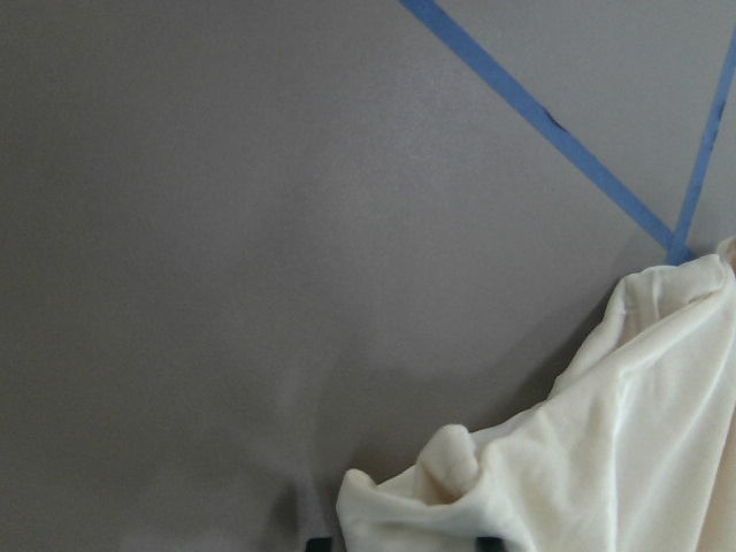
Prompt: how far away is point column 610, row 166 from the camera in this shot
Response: I'd say 228 mm.

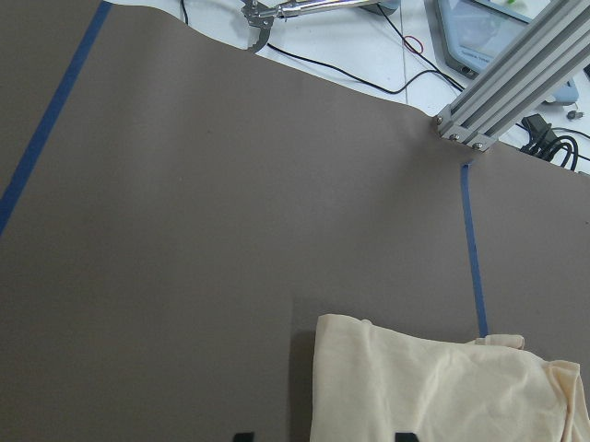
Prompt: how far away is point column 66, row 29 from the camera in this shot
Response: I'd say 373 mm.

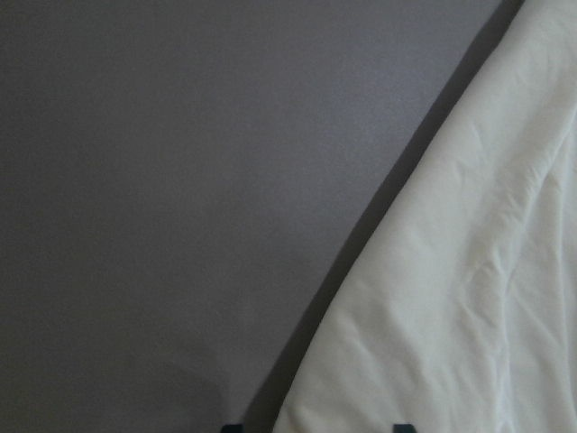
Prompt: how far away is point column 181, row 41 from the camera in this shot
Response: I'd say 155 mm.

